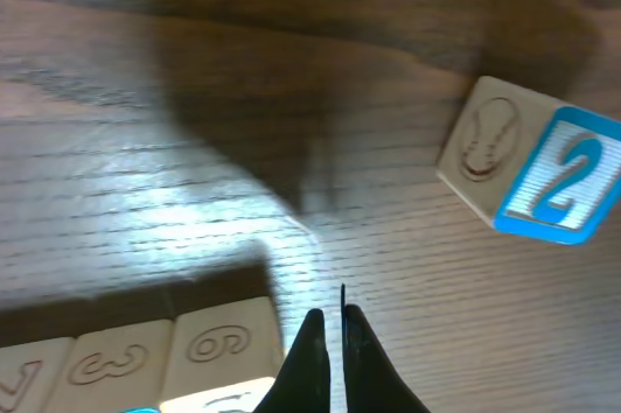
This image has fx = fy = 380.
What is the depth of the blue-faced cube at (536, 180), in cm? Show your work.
Physical size ≈ 3.0 cm
Edges: (518, 233), (565, 103)
Size in pixels = √((565 − 518)² + (233 − 103)²) = 138 px
Depth = focal length × physical size / size in pixels = 380 × 3.0 / 138 = 8.3 cm
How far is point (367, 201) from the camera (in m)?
0.112
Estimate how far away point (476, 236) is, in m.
0.126
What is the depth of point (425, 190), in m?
0.114
